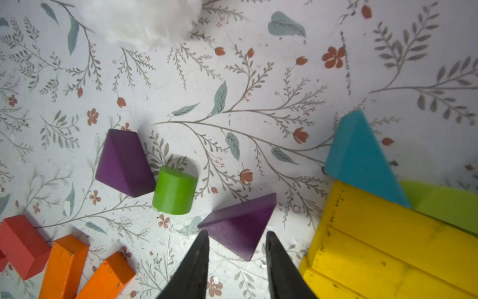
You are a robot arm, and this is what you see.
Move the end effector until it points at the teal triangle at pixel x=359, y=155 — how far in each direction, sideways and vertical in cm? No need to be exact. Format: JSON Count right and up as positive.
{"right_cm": 7, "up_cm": 4}

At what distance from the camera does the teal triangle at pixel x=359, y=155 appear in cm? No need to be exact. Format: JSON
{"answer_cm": 10}

